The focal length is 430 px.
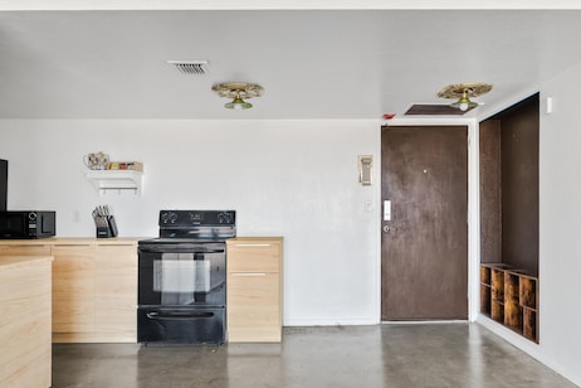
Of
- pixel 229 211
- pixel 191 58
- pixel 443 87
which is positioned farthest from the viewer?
pixel 229 211

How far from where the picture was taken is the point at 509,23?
212cm

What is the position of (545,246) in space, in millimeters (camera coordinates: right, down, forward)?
(1874, 384, 3089)

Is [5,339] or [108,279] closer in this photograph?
[5,339]

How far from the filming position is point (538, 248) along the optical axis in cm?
331

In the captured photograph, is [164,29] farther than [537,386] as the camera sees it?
No

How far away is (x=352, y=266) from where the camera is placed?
429cm

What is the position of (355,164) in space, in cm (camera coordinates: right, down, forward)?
(66, -30, 432)

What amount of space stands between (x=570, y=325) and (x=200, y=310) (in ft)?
9.04

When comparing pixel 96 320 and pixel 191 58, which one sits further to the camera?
pixel 96 320

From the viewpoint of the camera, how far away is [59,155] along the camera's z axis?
14.4ft

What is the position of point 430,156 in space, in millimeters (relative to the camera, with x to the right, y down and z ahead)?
(1451, -383, 4382)

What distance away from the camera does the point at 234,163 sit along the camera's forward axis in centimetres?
435

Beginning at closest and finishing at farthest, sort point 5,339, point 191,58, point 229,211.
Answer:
1. point 5,339
2. point 191,58
3. point 229,211

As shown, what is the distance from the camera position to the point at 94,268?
3680mm

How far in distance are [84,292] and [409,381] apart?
273 centimetres

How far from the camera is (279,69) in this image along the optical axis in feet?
9.40

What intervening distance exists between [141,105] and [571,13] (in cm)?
320

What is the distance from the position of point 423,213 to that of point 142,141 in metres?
2.95

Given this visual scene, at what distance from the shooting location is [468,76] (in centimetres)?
300

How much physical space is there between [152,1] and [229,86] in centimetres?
124

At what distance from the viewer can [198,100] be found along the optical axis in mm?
3644

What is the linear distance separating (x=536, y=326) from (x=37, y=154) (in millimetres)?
4836
